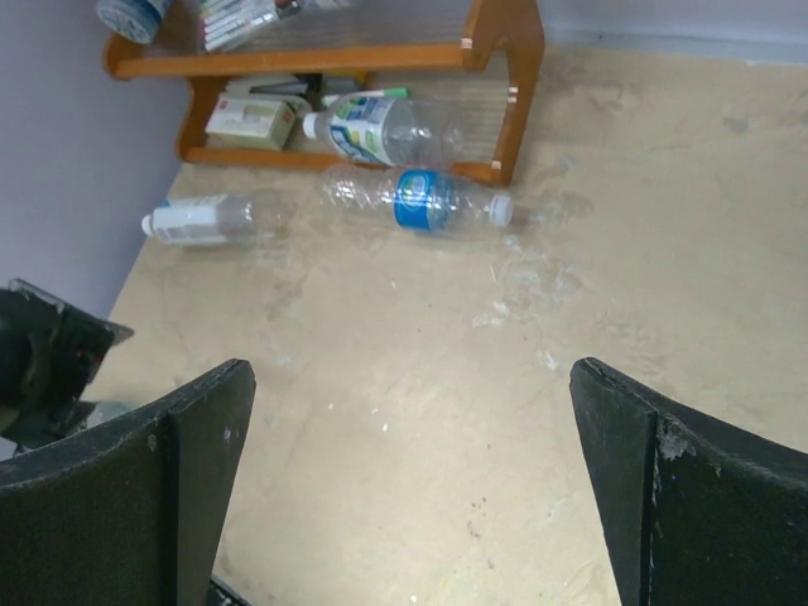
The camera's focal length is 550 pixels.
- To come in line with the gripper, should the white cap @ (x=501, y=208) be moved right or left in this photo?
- left
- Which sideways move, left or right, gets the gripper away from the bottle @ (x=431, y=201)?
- left
